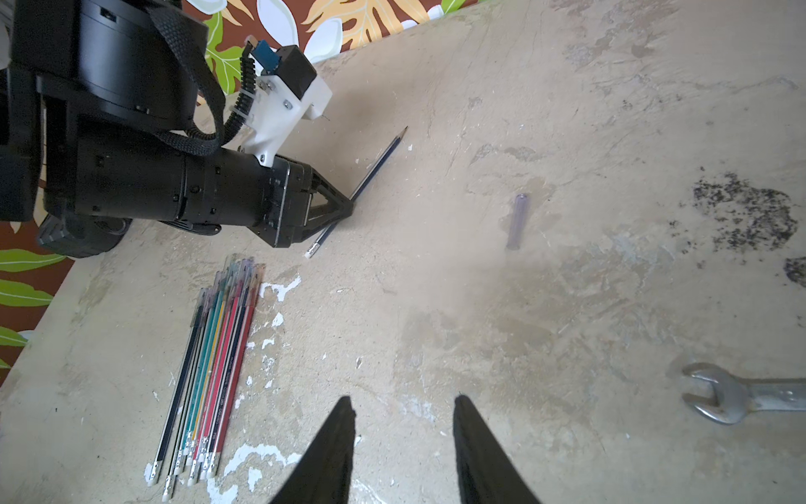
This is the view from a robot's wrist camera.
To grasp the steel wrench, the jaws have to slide right.
